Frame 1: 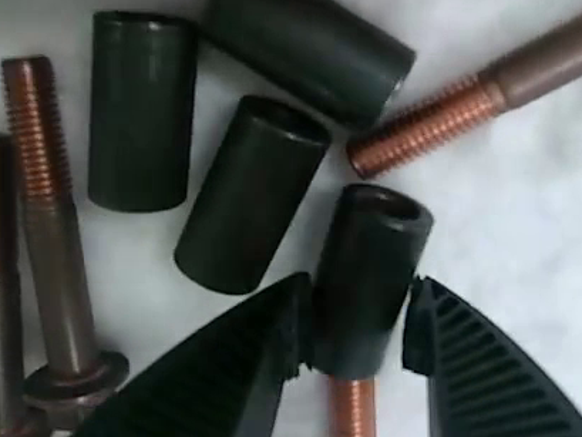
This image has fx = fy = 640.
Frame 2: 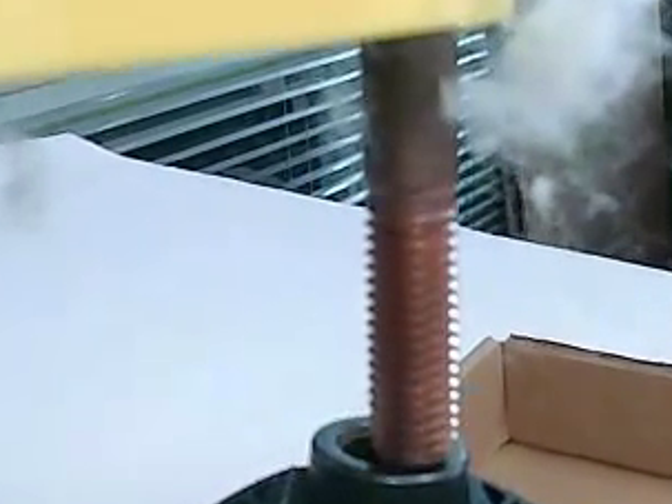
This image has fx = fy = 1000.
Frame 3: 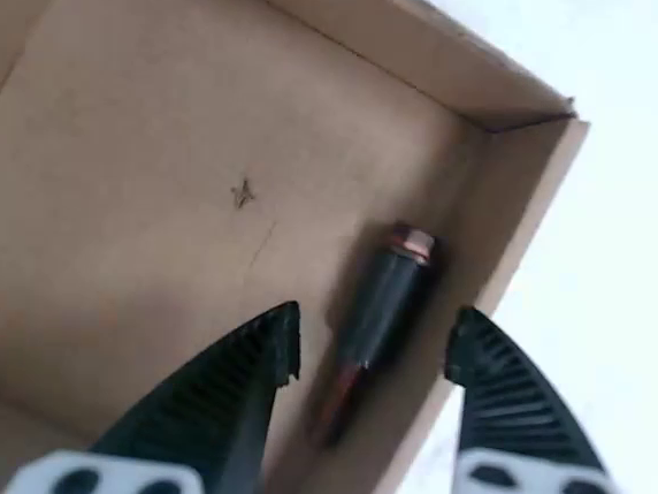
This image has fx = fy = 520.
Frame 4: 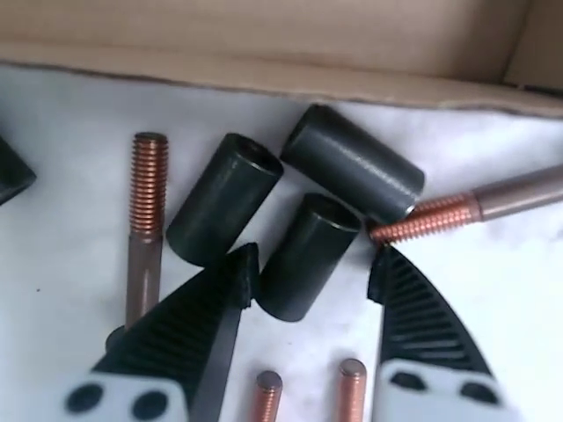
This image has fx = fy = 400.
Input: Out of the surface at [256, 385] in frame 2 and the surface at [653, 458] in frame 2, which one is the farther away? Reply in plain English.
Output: The farther one is the surface at [256, 385] in frame 2.
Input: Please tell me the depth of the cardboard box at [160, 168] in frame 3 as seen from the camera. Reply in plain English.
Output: 156 millimetres.
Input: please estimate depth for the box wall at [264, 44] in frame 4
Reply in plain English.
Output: Looks like 104 millimetres.
